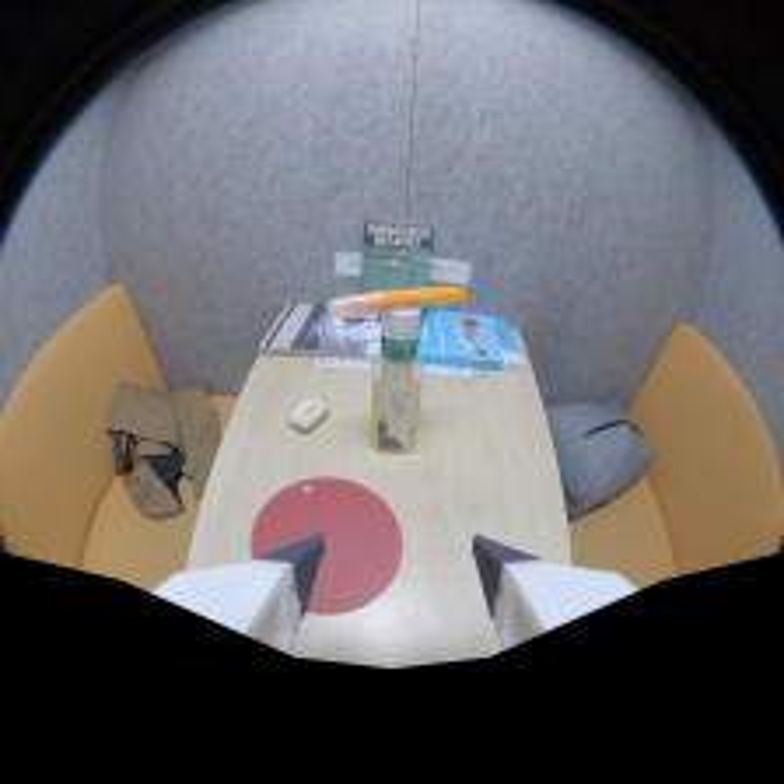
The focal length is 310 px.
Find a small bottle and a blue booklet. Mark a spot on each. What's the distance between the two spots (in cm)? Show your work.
Small bottle: at (397, 369), depth ~ 32.7 cm
Blue booklet: at (453, 337), depth ~ 60.5 cm
Difference across the image ~ 14.7 cm
Depth difference = 60.5 - 32.7 = 27.8 cm
Distance = sqrt(difference across the image**2 + depth difference**2) = sqrt(14.7**2 + 27.8**2) = 31.4 cm
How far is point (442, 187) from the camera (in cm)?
50.2
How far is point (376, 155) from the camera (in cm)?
46.2
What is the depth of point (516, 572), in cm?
8.1
